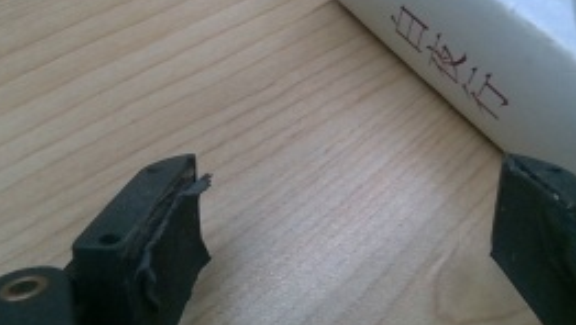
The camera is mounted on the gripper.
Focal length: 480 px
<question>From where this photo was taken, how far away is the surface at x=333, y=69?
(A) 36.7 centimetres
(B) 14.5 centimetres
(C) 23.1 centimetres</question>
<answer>B</answer>
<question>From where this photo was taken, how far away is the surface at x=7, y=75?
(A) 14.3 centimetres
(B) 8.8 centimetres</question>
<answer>A</answer>
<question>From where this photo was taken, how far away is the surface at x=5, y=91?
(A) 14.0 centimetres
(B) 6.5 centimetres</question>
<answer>A</answer>
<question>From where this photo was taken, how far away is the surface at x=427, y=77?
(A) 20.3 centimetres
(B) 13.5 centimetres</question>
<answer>B</answer>
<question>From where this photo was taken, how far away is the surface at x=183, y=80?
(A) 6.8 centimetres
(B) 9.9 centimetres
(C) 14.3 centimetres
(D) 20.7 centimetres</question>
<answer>C</answer>
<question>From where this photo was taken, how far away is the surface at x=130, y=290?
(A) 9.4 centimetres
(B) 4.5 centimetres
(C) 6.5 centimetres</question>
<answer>C</answer>
